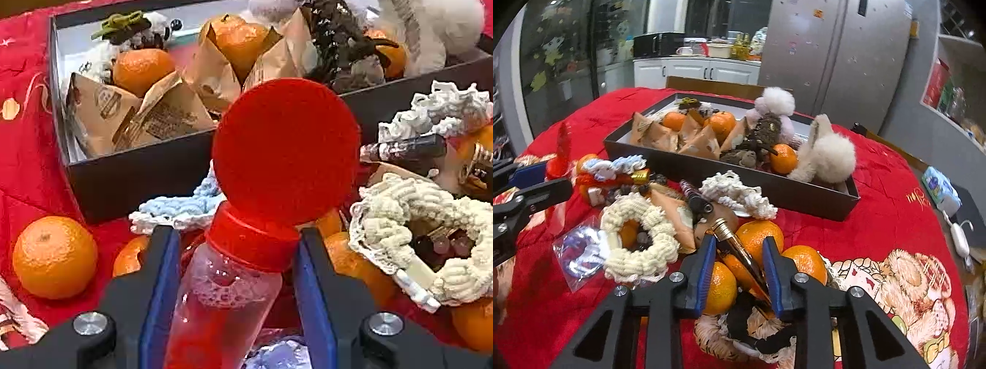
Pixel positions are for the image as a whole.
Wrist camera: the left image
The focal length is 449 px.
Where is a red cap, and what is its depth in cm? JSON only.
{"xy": [288, 154], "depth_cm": 10.5}
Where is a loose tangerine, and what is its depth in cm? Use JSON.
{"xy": [55, 256], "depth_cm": 16.8}
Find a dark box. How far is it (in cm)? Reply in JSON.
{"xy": [117, 184], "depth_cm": 20.5}
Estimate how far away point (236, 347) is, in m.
0.11
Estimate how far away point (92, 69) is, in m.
0.29
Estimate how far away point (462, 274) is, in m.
0.14
